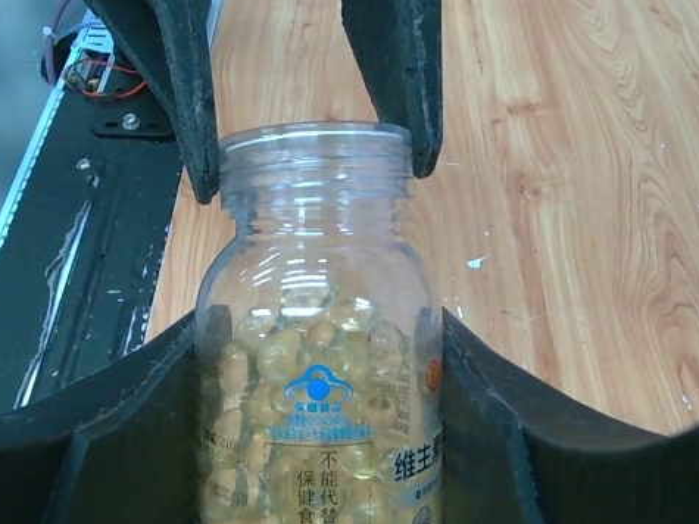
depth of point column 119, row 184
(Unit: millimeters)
442 mm

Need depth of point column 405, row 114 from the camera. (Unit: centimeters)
12.2 cm

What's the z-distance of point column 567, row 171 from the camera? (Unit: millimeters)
459 mm

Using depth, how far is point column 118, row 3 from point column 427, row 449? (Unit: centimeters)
13.1 cm

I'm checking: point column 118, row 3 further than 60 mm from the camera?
yes

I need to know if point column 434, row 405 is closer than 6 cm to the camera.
no

